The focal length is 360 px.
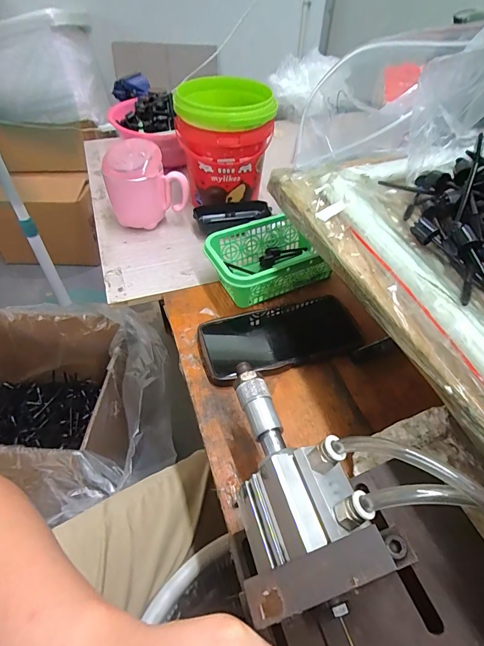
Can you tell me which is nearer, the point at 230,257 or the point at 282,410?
the point at 282,410

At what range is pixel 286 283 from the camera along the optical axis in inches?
16.60

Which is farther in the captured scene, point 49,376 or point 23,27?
point 23,27

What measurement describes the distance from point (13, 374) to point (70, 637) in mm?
940

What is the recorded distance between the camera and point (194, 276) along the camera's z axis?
0.47 meters

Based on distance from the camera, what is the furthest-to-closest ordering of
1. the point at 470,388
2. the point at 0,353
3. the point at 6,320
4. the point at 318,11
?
1. the point at 318,11
2. the point at 0,353
3. the point at 6,320
4. the point at 470,388

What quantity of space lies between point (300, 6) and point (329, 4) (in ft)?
0.36

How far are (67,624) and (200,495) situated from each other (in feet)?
0.97

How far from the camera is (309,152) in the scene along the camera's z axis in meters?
0.43

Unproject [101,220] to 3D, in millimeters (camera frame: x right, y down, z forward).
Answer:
(-208, -151, 534)

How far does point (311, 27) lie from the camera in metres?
1.45

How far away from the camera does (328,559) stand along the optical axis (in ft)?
0.56

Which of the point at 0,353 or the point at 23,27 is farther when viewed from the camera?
the point at 23,27

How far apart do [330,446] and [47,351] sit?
83.4 centimetres

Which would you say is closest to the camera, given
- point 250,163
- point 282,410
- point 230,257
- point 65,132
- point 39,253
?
point 282,410

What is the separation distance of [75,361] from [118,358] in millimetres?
250

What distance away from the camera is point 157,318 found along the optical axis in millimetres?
1378

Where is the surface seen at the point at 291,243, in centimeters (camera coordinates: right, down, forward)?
(6.7, -10.6, 48.4)

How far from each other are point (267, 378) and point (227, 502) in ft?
0.39

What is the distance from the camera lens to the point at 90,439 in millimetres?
599

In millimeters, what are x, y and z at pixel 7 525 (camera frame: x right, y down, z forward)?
(-146, 126, 225)

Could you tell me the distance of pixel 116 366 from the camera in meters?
0.70

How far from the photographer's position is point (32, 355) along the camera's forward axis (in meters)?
0.87
